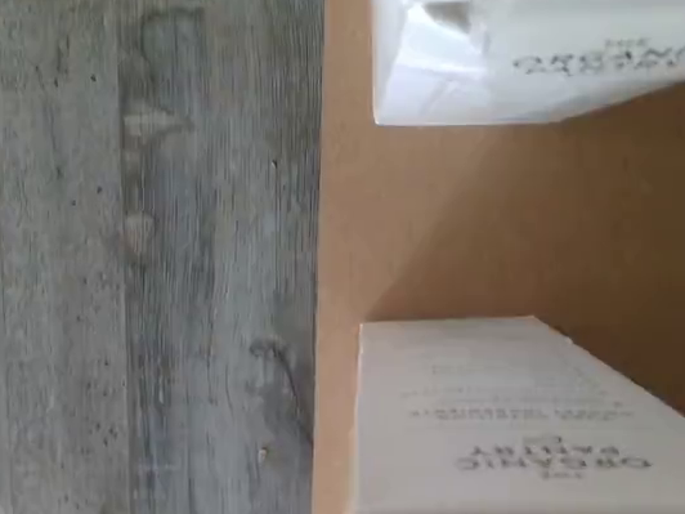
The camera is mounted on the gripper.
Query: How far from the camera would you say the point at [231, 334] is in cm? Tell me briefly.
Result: It's about 36.1 centimeters away.
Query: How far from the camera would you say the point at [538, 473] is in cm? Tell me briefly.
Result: It's about 11.9 centimeters away.
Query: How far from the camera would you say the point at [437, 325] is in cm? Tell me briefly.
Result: It's about 27.1 centimeters away.
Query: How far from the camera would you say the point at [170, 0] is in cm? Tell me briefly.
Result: It's about 34.7 centimeters away.
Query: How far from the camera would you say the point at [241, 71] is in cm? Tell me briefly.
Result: It's about 35.1 centimeters away.
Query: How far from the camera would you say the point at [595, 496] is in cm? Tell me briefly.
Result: It's about 10.9 centimeters away.
